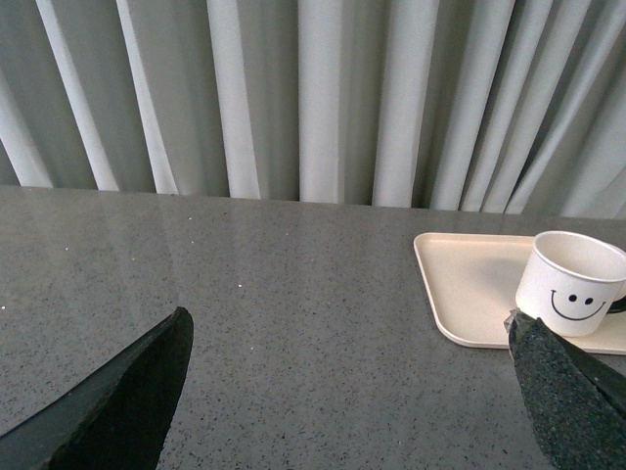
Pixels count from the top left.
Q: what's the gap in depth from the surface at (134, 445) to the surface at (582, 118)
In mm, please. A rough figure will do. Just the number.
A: 528
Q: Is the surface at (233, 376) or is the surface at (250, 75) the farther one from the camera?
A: surface at (250, 75)
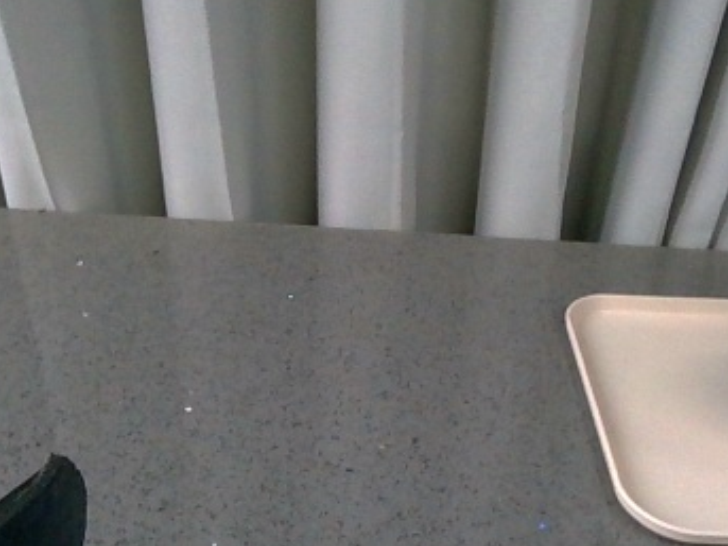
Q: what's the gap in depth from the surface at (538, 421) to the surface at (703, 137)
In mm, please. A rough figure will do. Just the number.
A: 165
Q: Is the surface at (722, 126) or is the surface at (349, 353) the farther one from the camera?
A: surface at (722, 126)
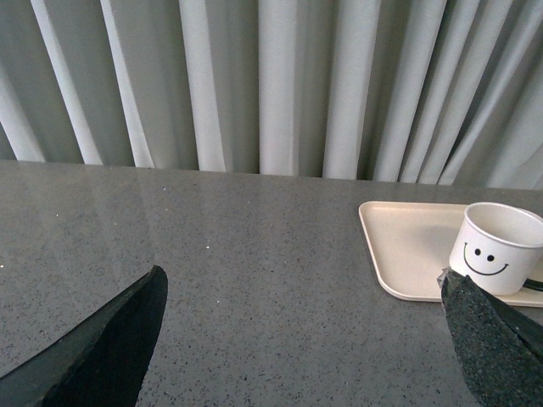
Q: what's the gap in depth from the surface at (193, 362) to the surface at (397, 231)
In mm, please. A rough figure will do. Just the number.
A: 201
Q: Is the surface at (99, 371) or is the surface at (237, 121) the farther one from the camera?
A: surface at (237, 121)
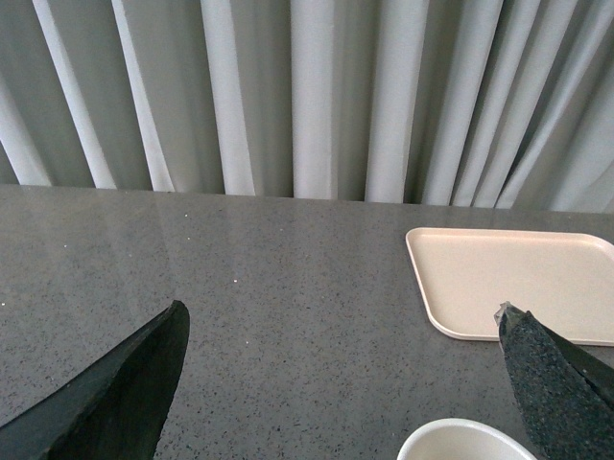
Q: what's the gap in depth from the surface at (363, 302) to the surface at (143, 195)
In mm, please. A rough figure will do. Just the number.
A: 254
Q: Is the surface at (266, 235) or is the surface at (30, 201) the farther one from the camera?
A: surface at (30, 201)
